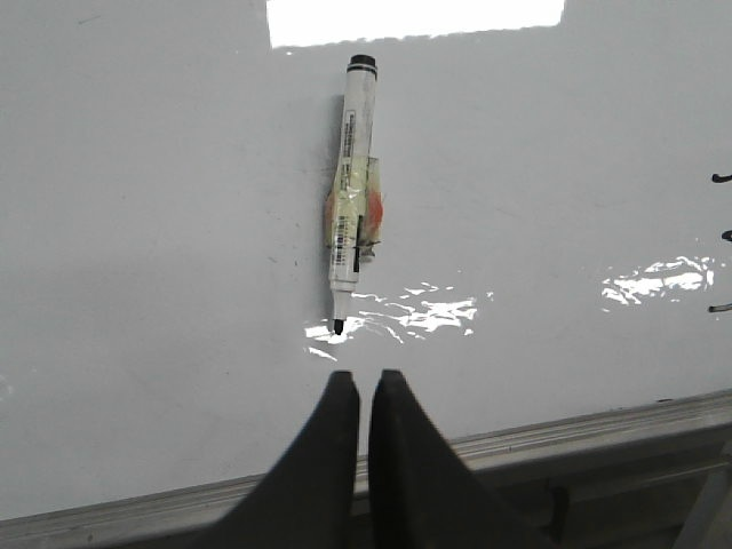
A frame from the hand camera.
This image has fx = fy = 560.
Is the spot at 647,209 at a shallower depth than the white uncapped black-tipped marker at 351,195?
no
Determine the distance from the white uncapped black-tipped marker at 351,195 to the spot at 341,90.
about 64 mm
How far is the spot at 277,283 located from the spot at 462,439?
about 127 mm
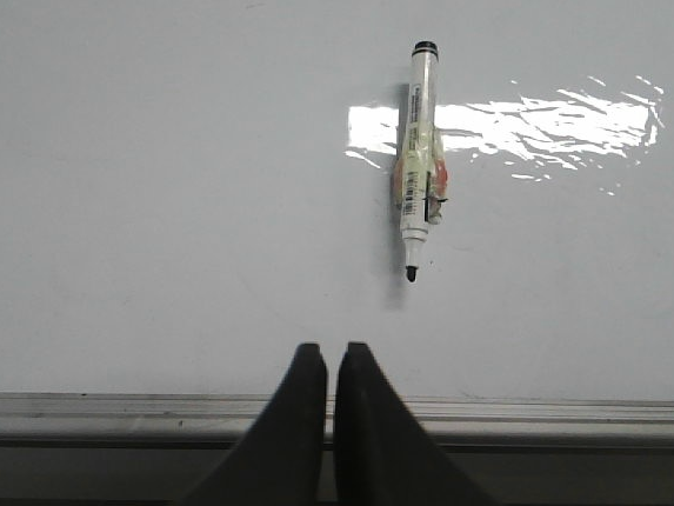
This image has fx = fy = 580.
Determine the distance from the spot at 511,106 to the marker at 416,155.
about 81 mm
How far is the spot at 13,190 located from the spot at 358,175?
about 187 mm
